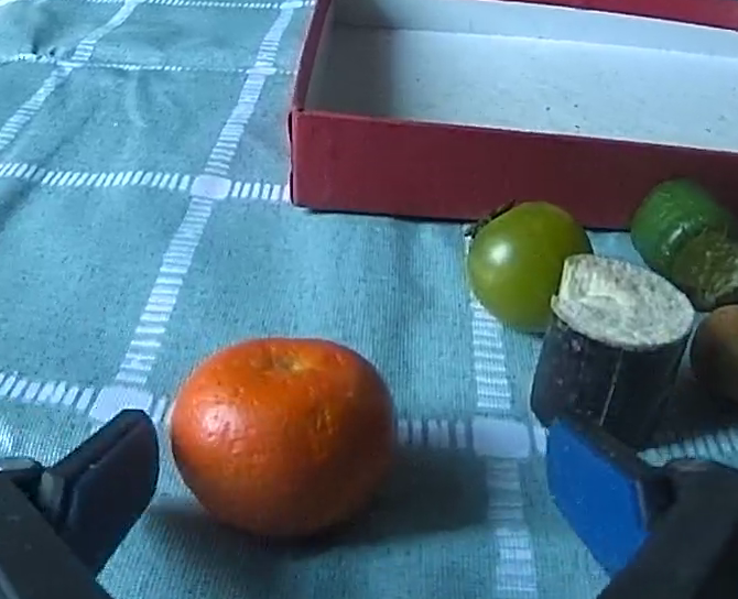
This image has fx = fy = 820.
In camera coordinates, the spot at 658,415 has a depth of 182 millimeters.
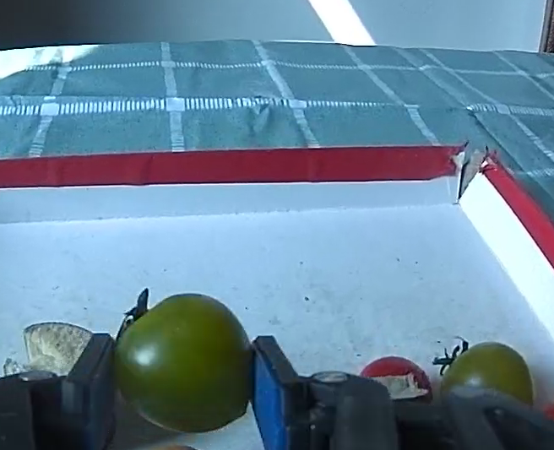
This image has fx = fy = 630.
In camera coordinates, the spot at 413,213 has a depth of 339 millimeters.
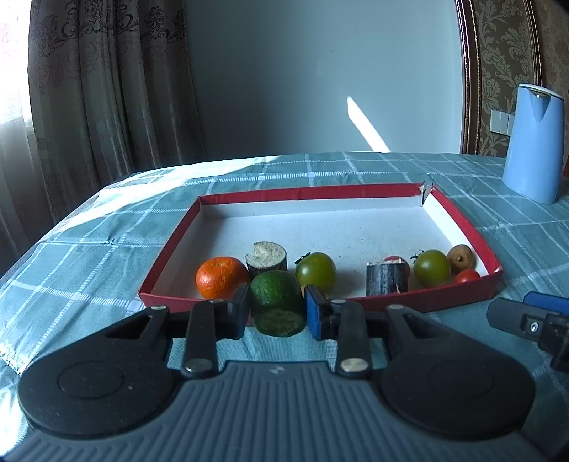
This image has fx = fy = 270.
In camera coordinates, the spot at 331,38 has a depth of 872 millimeters.
